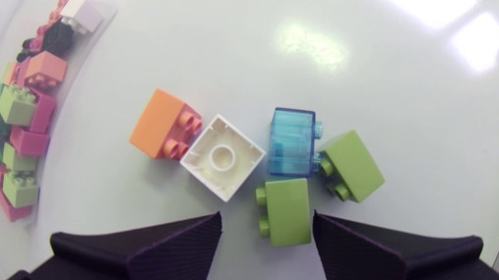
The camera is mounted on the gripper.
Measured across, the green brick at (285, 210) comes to 2.0 cm.
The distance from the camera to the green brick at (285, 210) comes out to 9.9 cm.
